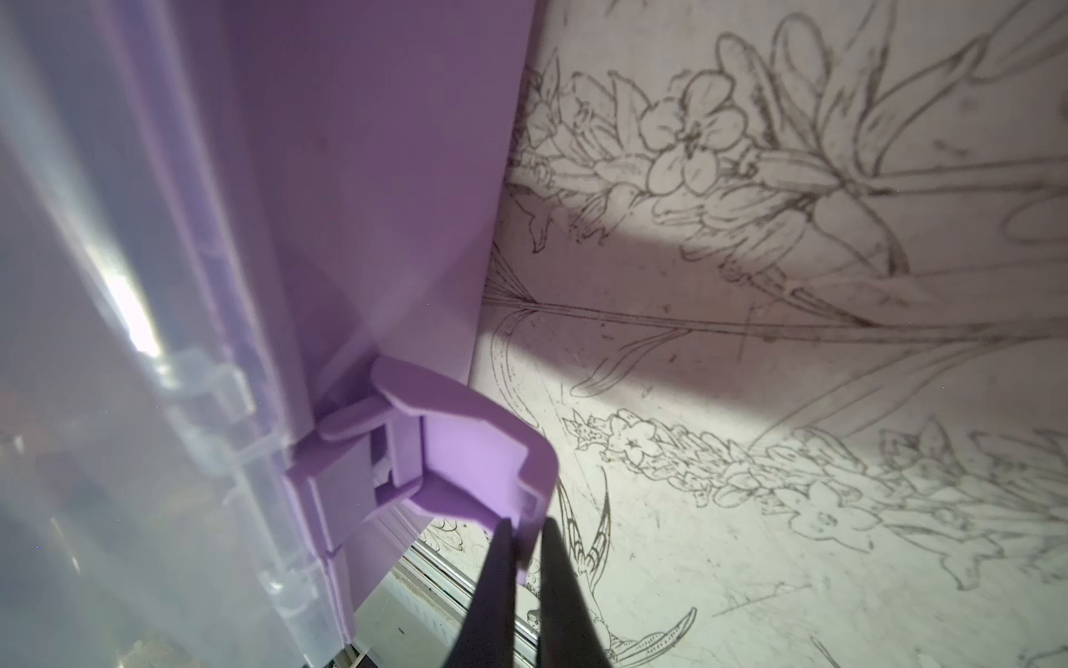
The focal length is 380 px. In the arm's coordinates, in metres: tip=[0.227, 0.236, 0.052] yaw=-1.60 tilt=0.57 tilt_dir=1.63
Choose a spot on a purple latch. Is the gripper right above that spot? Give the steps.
Purple latch: at (409, 439)
Going straight down, the gripper lands at: (601, 426)
Error right in the image ≈ -0.033 m
Error up in the image ≈ 0.019 m, after correcting for the viewing angle (in raw pixels, the point is below the landing spot)
Image right, in the arm's axes = (cos(yaw), sin(yaw)) = (cos(-1.60), sin(-1.60)) = (-0.029, -1.000)
Image up, in the arm's axes = (-sin(yaw), cos(yaw)) = (1.000, -0.029)
Move = error right · image right + error up · image up = -0.033 · (-0.029, -1.000) + 0.019 · (1.000, -0.029) = (0.020, 0.032) m
New position = tip + move = (0.227, 0.236) + (0.020, 0.032) = (0.247, 0.268) m
Length of the move = √(0.020² + 0.032²) = 0.038 m
Lined up (within 0.02 m)? 0.038 ≥ 0.02, so no
